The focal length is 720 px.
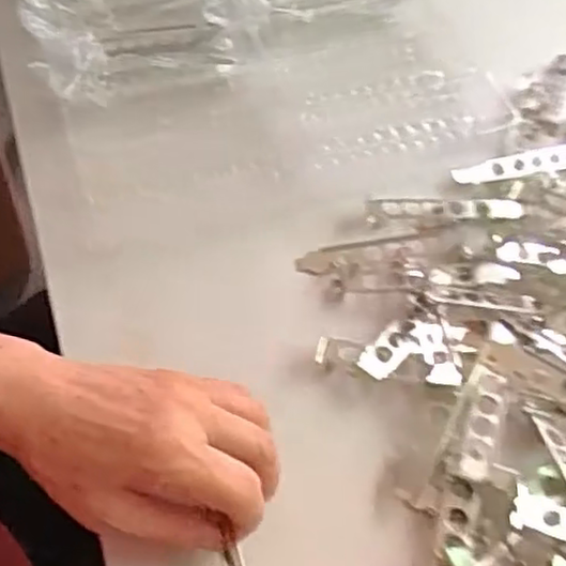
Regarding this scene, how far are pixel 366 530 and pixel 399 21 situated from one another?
0.446 m

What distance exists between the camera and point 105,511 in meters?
0.345

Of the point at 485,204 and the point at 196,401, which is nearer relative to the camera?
the point at 196,401

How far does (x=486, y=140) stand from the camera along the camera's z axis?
57.1 cm

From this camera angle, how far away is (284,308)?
0.487 m

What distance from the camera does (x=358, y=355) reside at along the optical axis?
45.0cm

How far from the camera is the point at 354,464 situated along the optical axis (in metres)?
0.424

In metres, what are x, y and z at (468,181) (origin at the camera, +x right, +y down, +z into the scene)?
(0.140, -0.077, 0.551)

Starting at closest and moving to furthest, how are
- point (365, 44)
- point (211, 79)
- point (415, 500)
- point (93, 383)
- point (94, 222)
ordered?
point (93, 383), point (415, 500), point (94, 222), point (211, 79), point (365, 44)

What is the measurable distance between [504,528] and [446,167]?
0.903 feet

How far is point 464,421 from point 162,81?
1.095 ft

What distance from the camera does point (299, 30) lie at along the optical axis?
2.029 feet

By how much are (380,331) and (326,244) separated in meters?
0.075

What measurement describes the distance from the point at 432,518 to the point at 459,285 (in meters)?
0.158

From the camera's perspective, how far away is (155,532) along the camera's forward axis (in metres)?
0.357

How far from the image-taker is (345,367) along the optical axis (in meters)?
0.451

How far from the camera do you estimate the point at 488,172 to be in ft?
1.815

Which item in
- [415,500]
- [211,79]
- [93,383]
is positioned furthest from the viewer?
[211,79]

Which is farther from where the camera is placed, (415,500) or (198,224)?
(198,224)

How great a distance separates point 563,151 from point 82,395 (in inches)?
16.54

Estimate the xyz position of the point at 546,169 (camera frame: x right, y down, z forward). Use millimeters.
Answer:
(202, -88, 564)

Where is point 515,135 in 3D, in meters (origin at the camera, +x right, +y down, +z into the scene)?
(0.182, -0.116, 0.573)

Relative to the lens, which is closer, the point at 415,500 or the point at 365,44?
the point at 415,500
